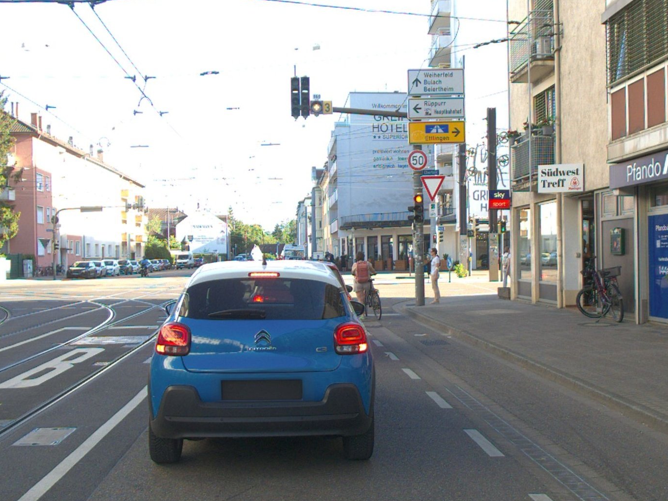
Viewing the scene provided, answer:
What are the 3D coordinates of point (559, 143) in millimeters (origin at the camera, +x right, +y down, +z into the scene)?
(5444, -2477, 18937)

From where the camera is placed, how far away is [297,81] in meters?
23.0

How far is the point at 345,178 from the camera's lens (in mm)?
74236

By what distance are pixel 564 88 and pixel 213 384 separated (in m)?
15.4

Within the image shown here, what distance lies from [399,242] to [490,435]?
2513 inches

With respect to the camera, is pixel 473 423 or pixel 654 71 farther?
pixel 654 71

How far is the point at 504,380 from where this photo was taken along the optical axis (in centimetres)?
974

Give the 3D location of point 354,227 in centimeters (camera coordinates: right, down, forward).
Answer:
(165, -177, 6312)

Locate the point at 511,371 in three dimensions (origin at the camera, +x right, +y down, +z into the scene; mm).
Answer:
(2384, 1547, 10521)

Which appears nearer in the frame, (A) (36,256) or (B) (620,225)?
(B) (620,225)

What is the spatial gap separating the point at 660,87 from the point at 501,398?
22.3ft

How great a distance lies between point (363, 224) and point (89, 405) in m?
61.7

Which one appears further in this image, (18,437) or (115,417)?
(115,417)

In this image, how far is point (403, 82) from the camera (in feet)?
75.9

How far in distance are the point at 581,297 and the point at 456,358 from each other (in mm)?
5500

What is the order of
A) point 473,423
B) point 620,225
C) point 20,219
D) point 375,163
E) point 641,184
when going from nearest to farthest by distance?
point 473,423, point 641,184, point 620,225, point 20,219, point 375,163

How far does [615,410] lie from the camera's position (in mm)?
7760

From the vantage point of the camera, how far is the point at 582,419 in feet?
24.1

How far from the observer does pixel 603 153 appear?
16.4 metres

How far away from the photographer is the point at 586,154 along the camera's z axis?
1736 cm

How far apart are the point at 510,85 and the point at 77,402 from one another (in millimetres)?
17793

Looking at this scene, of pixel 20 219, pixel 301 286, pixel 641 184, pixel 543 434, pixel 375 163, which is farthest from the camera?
pixel 375 163

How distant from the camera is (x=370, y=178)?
243 ft
